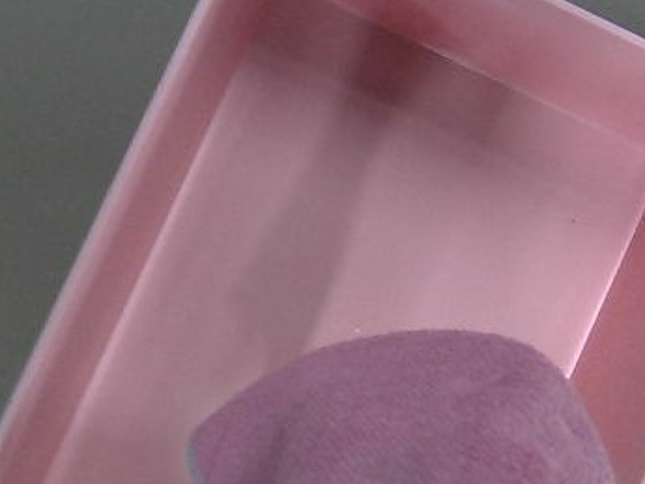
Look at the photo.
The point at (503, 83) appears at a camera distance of 44.4 cm.
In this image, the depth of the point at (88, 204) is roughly 43.3 cm.
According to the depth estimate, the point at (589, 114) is 43.7 cm from the camera.
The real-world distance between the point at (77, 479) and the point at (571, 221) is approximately 28.1 cm.
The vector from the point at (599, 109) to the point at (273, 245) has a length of 17.6 cm.
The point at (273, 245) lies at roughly 43.6 cm from the camera.
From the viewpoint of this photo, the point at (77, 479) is 42.9 cm away.
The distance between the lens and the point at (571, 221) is 44.4 cm.
